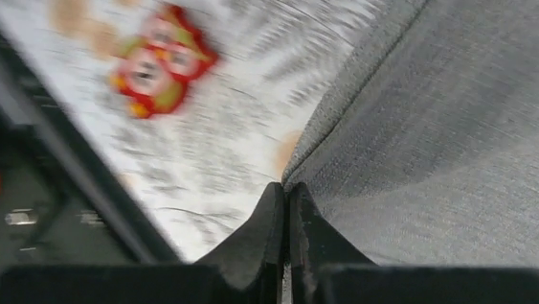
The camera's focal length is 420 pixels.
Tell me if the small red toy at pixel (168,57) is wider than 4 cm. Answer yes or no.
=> Yes.
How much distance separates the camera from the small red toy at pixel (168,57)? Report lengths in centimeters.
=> ~26.2 cm.
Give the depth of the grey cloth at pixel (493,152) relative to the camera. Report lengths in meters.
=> ~0.220 m.
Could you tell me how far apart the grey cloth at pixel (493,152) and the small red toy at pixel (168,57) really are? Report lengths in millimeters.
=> ~199 mm.
